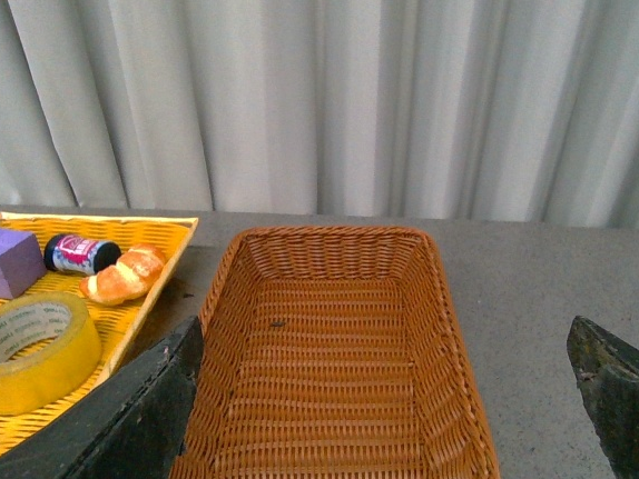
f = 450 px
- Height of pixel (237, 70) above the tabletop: 228 mm
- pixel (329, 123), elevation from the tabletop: 147 mm
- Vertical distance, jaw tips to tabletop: 276 mm
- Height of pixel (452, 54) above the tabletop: 254 mm
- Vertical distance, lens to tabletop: 345 mm
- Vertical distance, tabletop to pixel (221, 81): 211 mm
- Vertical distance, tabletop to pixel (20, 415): 0 mm
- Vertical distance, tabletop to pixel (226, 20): 292 mm
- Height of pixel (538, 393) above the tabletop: 0 mm
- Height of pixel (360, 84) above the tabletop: 210 mm
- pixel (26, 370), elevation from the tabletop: 48 mm
